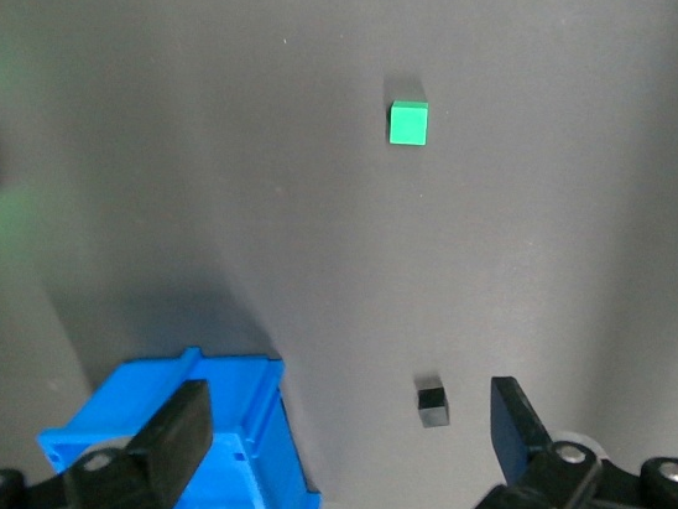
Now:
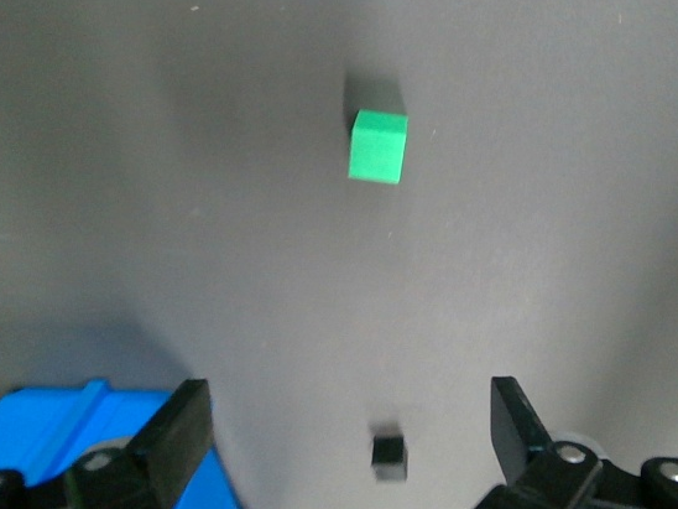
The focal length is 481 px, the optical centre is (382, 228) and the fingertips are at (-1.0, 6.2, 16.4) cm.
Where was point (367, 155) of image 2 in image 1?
[401, 125]
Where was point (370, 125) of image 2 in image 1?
[403, 105]
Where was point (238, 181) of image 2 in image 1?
[308, 159]
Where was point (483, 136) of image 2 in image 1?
[481, 113]
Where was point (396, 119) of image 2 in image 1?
[420, 103]
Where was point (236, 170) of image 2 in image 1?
[308, 151]
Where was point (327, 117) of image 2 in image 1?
[372, 108]
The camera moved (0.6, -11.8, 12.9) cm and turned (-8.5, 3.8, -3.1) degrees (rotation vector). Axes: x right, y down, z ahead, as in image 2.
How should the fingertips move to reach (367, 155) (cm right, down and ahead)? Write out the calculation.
Same point in image 1: (401, 125)
Lens distortion: small
Corrected for the turn = (401, 125) rotated by (8.5, -3.8, 3.1) degrees = (377, 48)
Shift in y = 48 - 155 = -107 px
Pixels from centre = 48 - 228 = -180 px
Depth = (focal length · move down - pixels from centre · move ahead) / shift = (481 · (-11.8) - (-180) · 12.9) / (-107) = (-5675.8 - (-2322)) / (-107) = -3353.8 / (-107) = 31.3 cm
Right of the camera = (x - centre x) · depth / focal length = (367 - 382) · 31.3 / 481 = -1.0 cm
Down from the camera = (y - centre y) · depth / focal length = (155 - 228) · 31.3 / 481 = -4.8 cm
From the fingertips = (right, down, depth) - fingertips = (-1.0, -4.8, 31.3) - (-1.0, 6.2, 16.4) = (0.0, -11.0, 14.9) cm
Between the fingers? no
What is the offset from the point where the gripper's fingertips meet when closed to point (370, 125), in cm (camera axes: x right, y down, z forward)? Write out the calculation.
Same point in image 1: (403, 105)
Lens distortion: small
Corrected for the turn = (403, 105) rotated by (8.5, -3.8, 3.1) degrees = (380, 26)
Shift in y = 26 - 125 = -99 px
Pixels from centre = 26 - 228 = -202 px
Depth = (focal length · move down - pixels from centre · move ahead) / shift = (481 · (-11.8) - (-202) · 12.9) / (-99) = (-5675.8 - (-2605.8)) / (-99) = -3070 / (-99) = 31.0 cm
Right of the camera = (x - centre x) · depth / focal length = (370 - 382) · 31.0 / 481 = -0.8 cm
Down from the camera = (y - centre y) · depth / focal length = (125 - 228) · 31.0 / 481 = -6.6 cm
From the fingertips = (right, down, depth) - fingertips = (-0.8, -6.6, 31.0) - (-1.0, 6.2, 16.4) = (0.2, -12.8, 14.6) cm
Between the fingers? no
